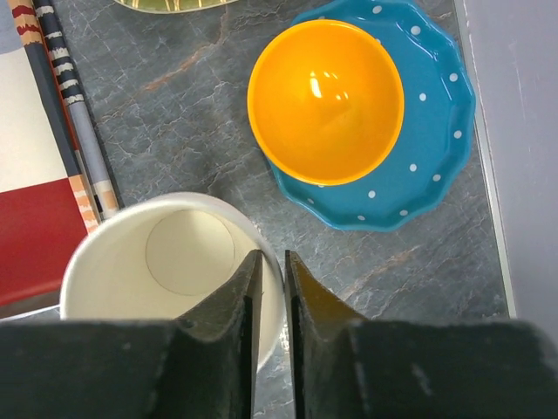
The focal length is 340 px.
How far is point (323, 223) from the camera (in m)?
0.315
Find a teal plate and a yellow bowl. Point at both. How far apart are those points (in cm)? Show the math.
Teal plate: pixel (410, 183), depth: about 31.5 cm
Yellow bowl: pixel (326, 100), depth: about 26.7 cm
Offset across the image: about 10.4 cm
Depth offset = 31.5 - 26.7 = 4.8 cm
Straight-line distance = sqrt(offset across the image^2 + depth offset^2) = sqrt(10.4^2 + 4.8^2) = 11.5 cm
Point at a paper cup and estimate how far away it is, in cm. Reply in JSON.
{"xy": [171, 248], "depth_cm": 18.6}
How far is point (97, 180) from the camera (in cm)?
26.7
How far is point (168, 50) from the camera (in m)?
0.274
